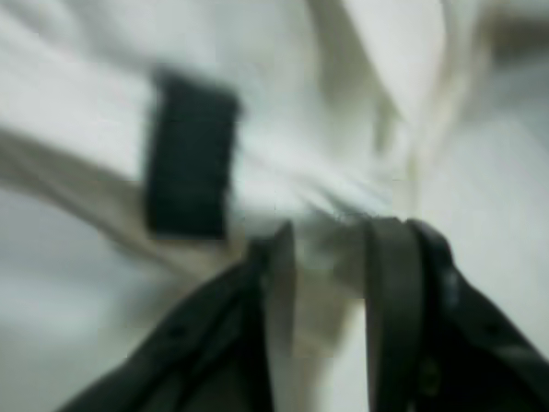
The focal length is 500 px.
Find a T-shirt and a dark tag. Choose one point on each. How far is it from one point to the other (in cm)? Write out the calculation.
T-shirt: pixel (285, 80), depth ~ 12.4 cm
Dark tag: pixel (192, 156), depth ~ 12.1 cm
Gap in the image plane ~ 2.9 cm
Depth gap = 12.4 - 12.1 = 0.3 cm
Distance = sqrt(gap in the image plane**2 + depth gap**2) = sqrt(2.9**2 + 0.3**2) = 2.9 cm
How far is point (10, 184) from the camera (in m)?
0.158
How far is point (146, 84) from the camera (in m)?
0.123
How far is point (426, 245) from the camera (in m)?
0.097
